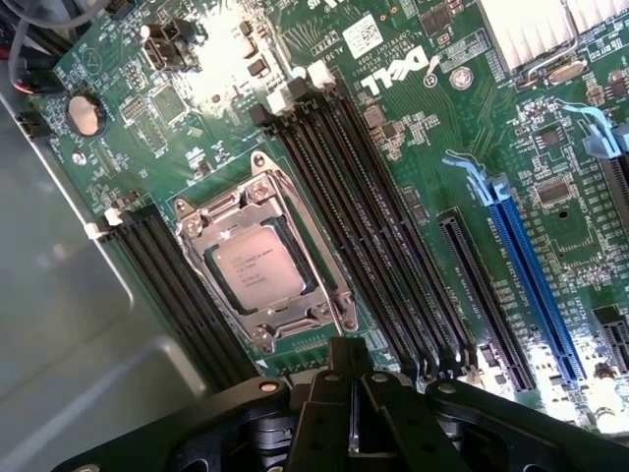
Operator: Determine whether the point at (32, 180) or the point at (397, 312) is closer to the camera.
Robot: The point at (397, 312) is in front.
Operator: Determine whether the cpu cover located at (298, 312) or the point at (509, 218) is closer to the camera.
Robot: The point at (509, 218) is in front.
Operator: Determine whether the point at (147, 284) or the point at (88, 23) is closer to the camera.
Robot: The point at (88, 23) is in front.
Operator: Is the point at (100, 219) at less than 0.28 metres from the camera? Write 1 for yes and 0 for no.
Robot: 1
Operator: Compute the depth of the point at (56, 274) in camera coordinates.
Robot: Looks like 0.205 metres.
